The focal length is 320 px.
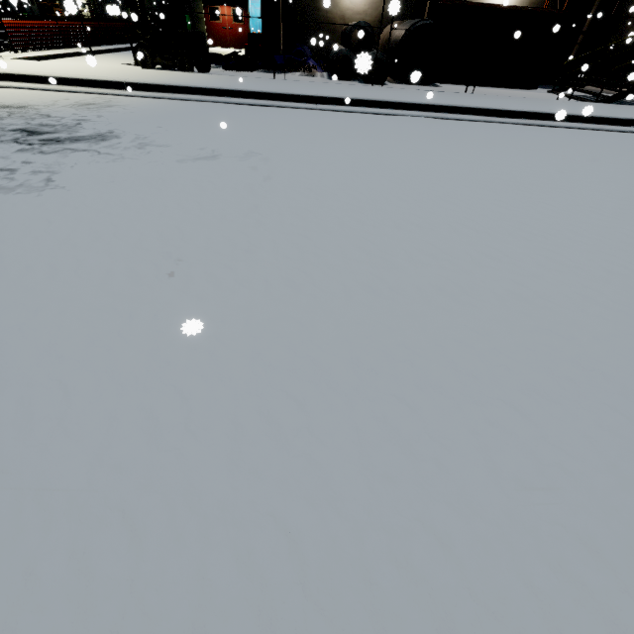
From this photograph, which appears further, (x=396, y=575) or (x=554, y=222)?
(x=554, y=222)

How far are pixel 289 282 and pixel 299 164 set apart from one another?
3.05 m

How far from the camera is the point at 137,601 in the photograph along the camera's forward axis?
3.75 feet

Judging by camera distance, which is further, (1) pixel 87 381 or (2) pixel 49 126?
(2) pixel 49 126

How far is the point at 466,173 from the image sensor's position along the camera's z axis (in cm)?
504

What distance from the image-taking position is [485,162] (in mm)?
5586

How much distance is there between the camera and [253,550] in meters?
1.28

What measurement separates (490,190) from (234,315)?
13.7 ft

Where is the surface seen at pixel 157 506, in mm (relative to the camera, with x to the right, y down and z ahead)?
(-691, 819, 1369)

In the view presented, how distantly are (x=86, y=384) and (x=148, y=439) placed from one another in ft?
1.81

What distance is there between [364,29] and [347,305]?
51.2ft

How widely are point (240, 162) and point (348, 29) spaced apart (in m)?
12.1

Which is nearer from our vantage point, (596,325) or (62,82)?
(596,325)

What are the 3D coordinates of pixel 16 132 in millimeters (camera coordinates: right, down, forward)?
(-5013, -3080, 5285)

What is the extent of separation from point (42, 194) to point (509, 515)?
5.05 meters

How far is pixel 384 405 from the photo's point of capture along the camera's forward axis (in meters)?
1.81

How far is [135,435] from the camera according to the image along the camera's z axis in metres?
1.61

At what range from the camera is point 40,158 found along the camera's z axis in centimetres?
443

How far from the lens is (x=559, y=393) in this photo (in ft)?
6.41

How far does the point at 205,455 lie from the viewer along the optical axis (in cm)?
154

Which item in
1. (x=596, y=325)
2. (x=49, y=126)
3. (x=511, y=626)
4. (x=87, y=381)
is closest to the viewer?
(x=511, y=626)

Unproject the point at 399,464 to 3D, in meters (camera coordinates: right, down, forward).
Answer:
(0.41, 0.73, 1.57)

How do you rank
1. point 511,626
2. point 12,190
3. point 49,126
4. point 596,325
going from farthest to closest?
point 49,126, point 12,190, point 596,325, point 511,626
